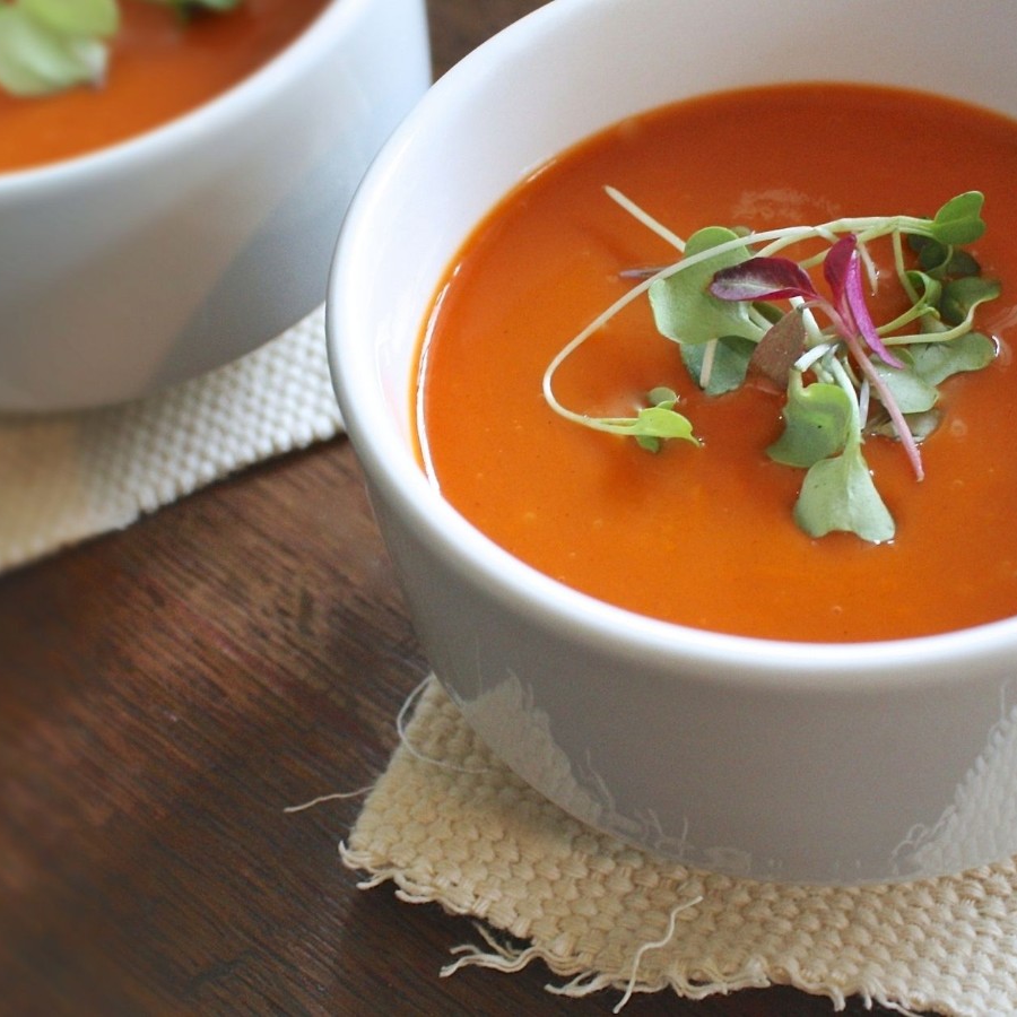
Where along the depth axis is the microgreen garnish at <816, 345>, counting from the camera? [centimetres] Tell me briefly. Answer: Maybe 31.3 cm.
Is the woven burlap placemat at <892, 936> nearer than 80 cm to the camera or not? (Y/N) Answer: Y.
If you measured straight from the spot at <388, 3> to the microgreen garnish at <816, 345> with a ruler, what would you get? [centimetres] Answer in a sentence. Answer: They're about 8.7 cm apart.
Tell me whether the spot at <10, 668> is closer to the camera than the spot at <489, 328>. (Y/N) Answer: N.
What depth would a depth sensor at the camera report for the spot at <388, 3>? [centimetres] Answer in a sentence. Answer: It's about 36.0 cm away.
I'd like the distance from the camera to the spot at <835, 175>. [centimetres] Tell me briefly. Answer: Depth: 34.5 cm.
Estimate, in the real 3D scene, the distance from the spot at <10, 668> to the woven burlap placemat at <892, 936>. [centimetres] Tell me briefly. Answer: About 14.2 cm.
